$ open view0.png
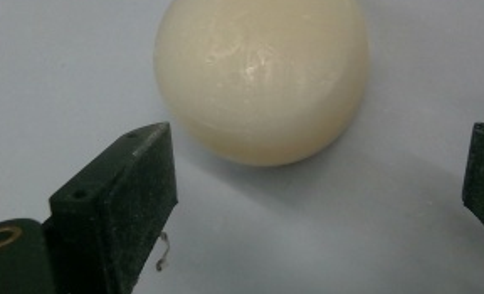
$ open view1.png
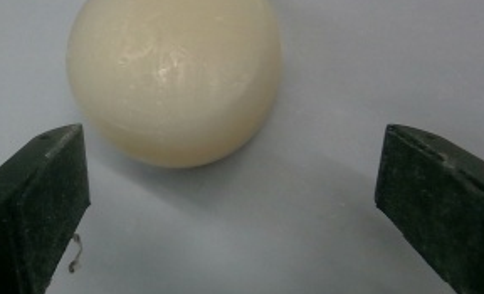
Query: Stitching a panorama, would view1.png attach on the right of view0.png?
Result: Yes
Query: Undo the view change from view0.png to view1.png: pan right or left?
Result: Left
